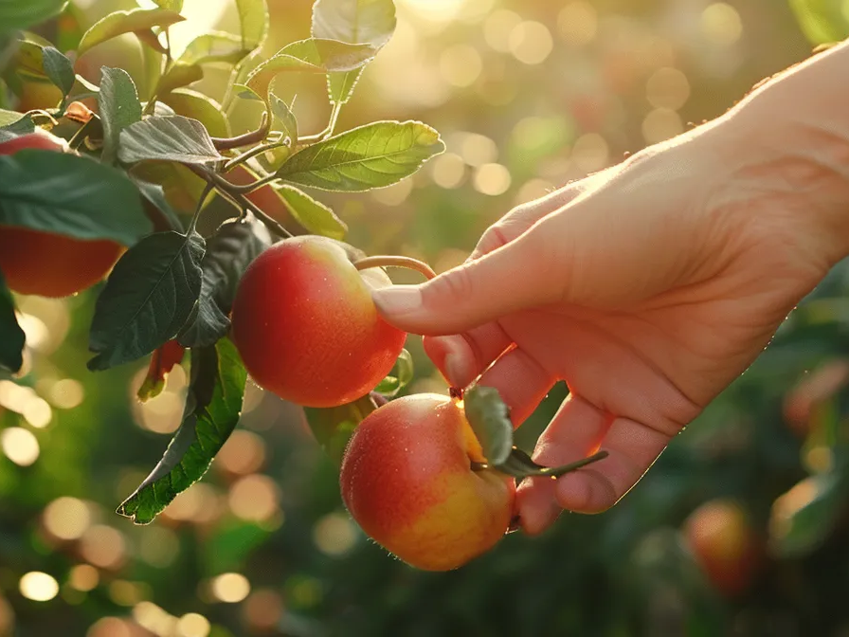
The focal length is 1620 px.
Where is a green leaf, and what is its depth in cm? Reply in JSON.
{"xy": [193, 430], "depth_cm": 61.5}
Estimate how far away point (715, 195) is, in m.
0.693
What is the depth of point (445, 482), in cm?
62.6
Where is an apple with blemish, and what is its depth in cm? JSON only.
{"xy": [424, 482], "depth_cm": 62.5}
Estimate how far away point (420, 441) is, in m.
0.629
